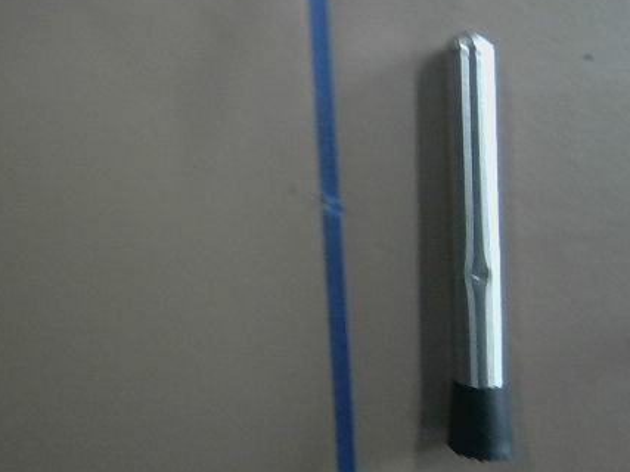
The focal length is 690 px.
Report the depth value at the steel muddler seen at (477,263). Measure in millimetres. Close to 351 mm.
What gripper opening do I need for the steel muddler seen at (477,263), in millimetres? My estimate is 24 mm.
